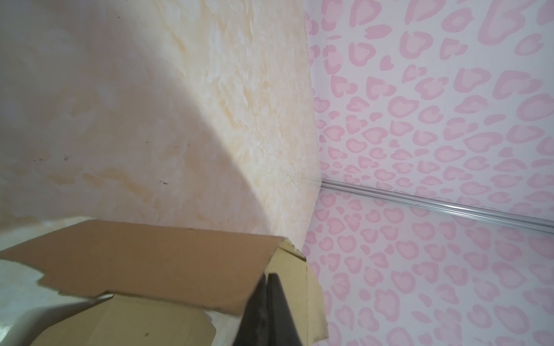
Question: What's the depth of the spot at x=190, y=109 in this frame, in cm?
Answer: Roughly 21 centimetres

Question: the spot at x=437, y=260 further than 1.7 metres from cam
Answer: No

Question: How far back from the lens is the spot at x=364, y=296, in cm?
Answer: Roughly 74 centimetres

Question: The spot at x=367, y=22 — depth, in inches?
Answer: Roughly 19 inches

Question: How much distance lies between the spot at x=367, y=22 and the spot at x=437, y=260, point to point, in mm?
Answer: Roughly 759 millimetres

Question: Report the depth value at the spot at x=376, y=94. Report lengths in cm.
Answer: Roughly 59 centimetres

